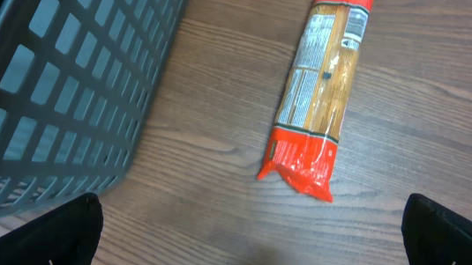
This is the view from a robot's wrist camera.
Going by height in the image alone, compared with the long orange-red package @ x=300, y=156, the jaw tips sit lower.
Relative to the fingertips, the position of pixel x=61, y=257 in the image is lower.
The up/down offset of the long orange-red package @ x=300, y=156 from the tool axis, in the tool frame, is 0.119 m down.
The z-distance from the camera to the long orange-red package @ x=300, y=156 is 0.325 m.
